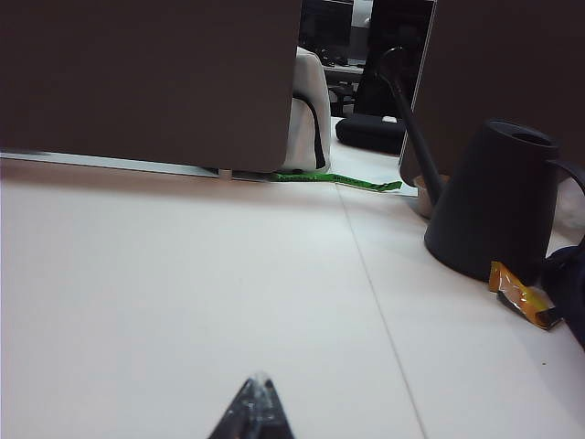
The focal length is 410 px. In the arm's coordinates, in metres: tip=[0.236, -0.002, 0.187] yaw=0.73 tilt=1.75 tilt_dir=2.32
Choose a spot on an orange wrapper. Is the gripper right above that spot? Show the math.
Orange wrapper: pixel (521, 294)
Where the gripper would land: below the picture
Offset right in the picture ≈ 0.261 m
Offset up in the picture ≈ 0.323 m
Picture right, in the arm's axes = (cos(yaw), sin(yaw)) = (cos(0.73), sin(0.73)) = (0.745, 0.667)
Picture up, in the arm's axes = (-sin(yaw), cos(yaw)) = (-0.667, 0.745)
Move = offset right * picture right + offset up * picture up = 0.261 * (0.745, 0.667) + 0.323 * (-0.667, 0.745) = (-0.021, 0.415) m
Target = tip + move = (0.236, -0.002) + (-0.021, 0.415) = (0.215, 0.413) m
Length of the move = sqrt((-0.021)^2 + 0.415^2) = 0.416 m
Lined up (within 0.02 m)? 0.416 >= 0.02, so no
